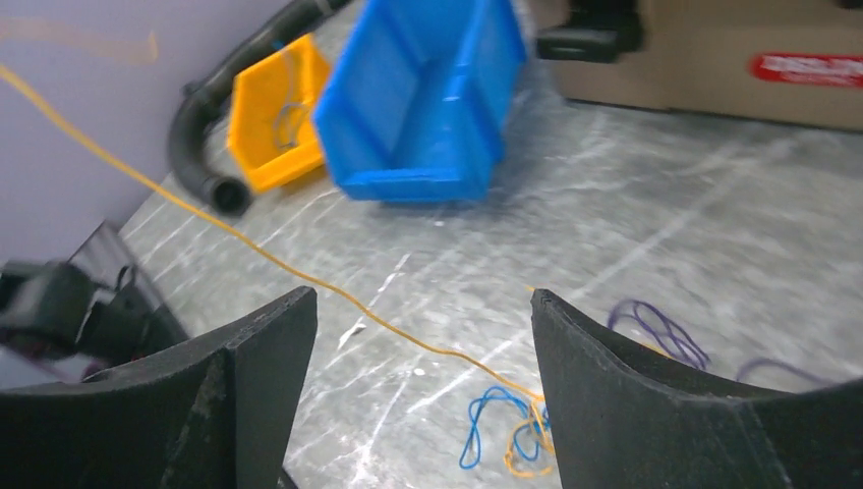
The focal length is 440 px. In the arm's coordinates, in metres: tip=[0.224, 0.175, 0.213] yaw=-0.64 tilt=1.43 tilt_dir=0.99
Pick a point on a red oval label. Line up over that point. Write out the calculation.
Red oval label: at (825, 70)
Where the gripper would land: (551, 409)
Error right in the image ≈ 0.211 m
Error up in the image ≈ 0.176 m
Image right, in the arm's axes = (cos(yaw), sin(yaw)) = (cos(-0.64), sin(-0.64)) = (0.802, -0.597)
Image up, in the arm's axes = (-sin(yaw), cos(yaw)) = (0.597, 0.802)
Move = error right × image right + error up × image up = 0.211 × (0.802, -0.597) + 0.176 × (0.597, 0.802) = (0.274, 0.015) m
Goal = tip + move = (0.224, 0.175) + (0.274, 0.015) = (0.498, 0.190) m
Distance to move = √(0.274² + 0.015²) = 0.274 m
Lined up before moving (within 0.02 m)? 0.274 ≥ 0.02, so no
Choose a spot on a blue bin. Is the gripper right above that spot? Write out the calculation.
Blue bin: at (411, 109)
Where the gripper would land: (551, 409)
Error right in the image ≈ -0.119 m
Error up in the image ≈ 0.348 m
Image right, in the arm's axes = (cos(yaw), sin(yaw)) = (cos(-0.64), sin(-0.64)) = (0.802, -0.597)
Image up, in the arm's axes = (-sin(yaw), cos(yaw)) = (0.597, 0.802)
Move = error right × image right + error up × image up = -0.119 × (0.802, -0.597) + 0.348 × (0.597, 0.802) = (0.112, 0.350) m
Goal = tip + move = (0.224, 0.175) + (0.112, 0.350) = (0.336, 0.525) m
Distance to move = √(0.112² + 0.350²) = 0.367 m
Lined up (within 0.02 m)? 0.367 ≥ 0.02, so no
